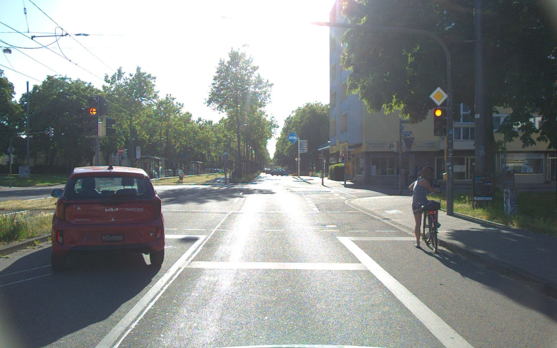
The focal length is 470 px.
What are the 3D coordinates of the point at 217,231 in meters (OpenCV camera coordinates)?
(-1.62, 1.41, 11.52)

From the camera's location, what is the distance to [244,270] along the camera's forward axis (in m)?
7.10

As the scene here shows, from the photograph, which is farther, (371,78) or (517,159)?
(517,159)

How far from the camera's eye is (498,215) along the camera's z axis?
12.7 m

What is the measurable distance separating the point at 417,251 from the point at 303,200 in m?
13.6

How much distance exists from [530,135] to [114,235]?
42.5ft

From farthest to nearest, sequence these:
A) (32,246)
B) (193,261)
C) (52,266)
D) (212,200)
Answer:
(212,200)
(32,246)
(193,261)
(52,266)

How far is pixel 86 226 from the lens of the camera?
21.6ft

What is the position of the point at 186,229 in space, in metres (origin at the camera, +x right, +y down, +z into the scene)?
(-2.42, 1.40, 11.81)

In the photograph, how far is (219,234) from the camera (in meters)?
11.1

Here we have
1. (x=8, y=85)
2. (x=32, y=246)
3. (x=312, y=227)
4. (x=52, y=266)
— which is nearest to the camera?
(x=52, y=266)

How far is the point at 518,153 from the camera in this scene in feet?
154

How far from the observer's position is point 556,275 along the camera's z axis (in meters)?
6.50

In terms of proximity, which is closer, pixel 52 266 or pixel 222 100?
pixel 52 266

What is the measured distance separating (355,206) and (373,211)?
2236mm

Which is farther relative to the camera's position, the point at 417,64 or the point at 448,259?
the point at 417,64

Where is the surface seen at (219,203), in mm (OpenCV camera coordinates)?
(-2738, 1341, 20204)

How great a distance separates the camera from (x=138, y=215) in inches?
270

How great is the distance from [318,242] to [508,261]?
12.4 ft

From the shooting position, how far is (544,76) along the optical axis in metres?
15.0

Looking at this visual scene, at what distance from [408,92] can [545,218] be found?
29.3 ft

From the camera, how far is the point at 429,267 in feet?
24.5

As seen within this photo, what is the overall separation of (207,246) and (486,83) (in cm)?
1447
